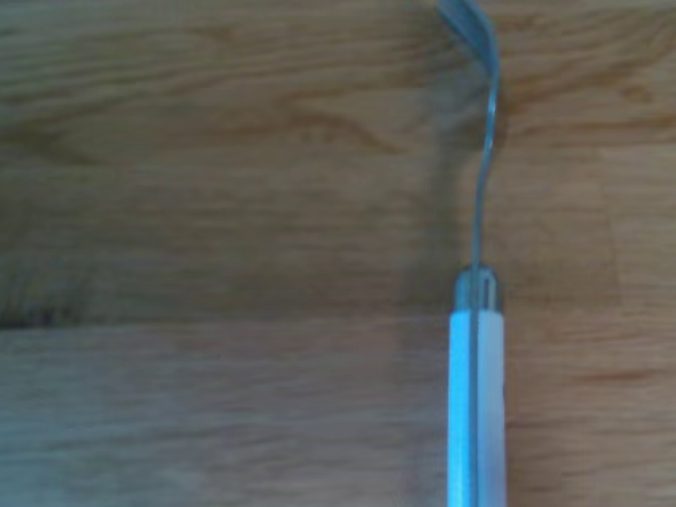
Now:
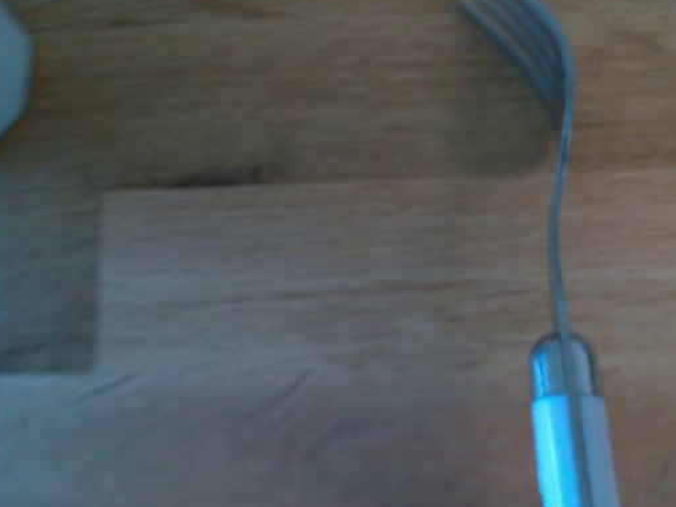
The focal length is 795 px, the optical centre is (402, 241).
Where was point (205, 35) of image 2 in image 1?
[26, 179]
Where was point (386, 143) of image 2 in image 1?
[184, 281]
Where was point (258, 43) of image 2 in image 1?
[74, 188]
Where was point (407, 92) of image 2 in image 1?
[207, 236]
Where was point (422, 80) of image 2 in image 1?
[221, 225]
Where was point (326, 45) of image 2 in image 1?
[137, 192]
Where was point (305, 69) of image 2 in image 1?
[115, 213]
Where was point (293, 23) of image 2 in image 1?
[108, 171]
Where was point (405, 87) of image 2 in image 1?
[205, 231]
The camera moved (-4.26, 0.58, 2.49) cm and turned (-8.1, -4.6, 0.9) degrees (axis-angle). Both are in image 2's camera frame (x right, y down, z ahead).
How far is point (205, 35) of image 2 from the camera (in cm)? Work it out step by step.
Match in image 1: (26, 179)
Lens distortion: small
With the camera's turn undone = (26, 179) rotated by (8.1, 4.6, -0.9) degrees = (93, 73)
Shift in x = 93 - 205 = -112 px
Pixels from centre = 93 - 402 = -309 px
Depth = (focal length * move right - pixels from centre * move ahead) / shift = (795 * (-4.26) - (-309) * 2.49) / (-112) = (-3386.7 - (-769.41)) / (-112) = -2617.29 / (-112) = 23.4 cm
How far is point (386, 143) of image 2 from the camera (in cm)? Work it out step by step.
Match in image 1: (184, 281)
Lens distortion: small
With the camera's turn undone = (184, 281) rotated by (8.1, 4.6, -0.9) degrees = (251, 171)
Shift in x = 251 - 386 = -135 px
Pixels from centre = 251 - 402 = -151 px
Depth = (focal length * move right - pixels from centre * move ahead) / shift = (795 * (-4.26) - (-151) * 2.49) / (-135) = (-3386.7 - (-375.99)) / (-135) = -3010.71 / (-135) = 22.3 cm
